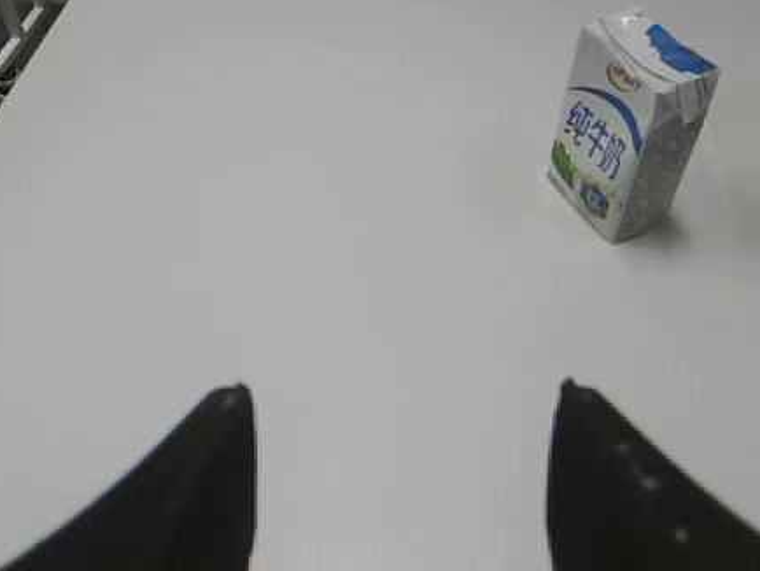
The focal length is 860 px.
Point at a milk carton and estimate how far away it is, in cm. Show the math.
Location: (640, 90)
Opposite edges: (592, 224), (659, 25)
Span in pixels = sqrt((659 - 592)**2 + (224 - 25)**2) = 210 px
Real span ~ 11.3 cm
Distance = focal length * real span / span in pixels = 860 * 11.3 / 210 = 46.3 cm
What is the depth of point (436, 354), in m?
0.42
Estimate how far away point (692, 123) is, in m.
0.43
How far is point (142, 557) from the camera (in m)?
0.08
